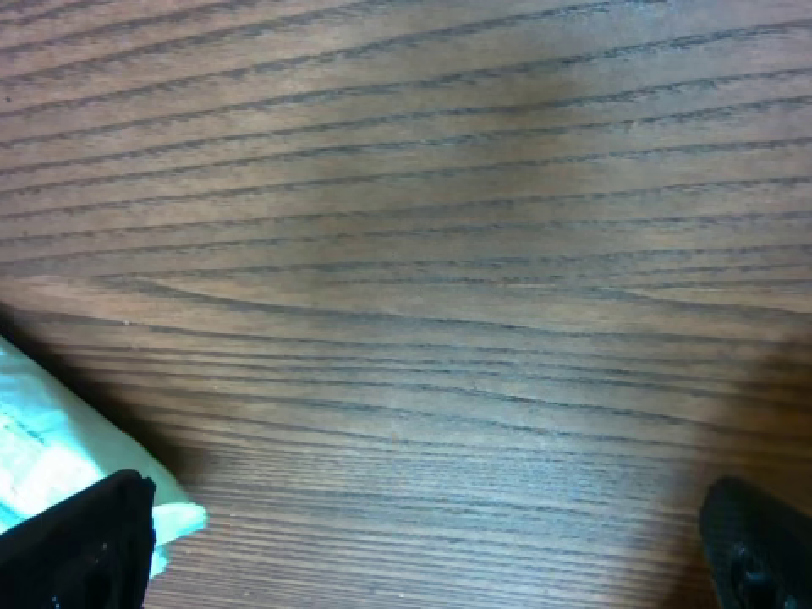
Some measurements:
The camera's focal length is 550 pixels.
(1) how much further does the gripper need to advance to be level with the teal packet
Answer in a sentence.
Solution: The fingertips would come level with the teal packet after a forward move of 5.2 centimeters.
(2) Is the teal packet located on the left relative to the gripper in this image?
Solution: Yes
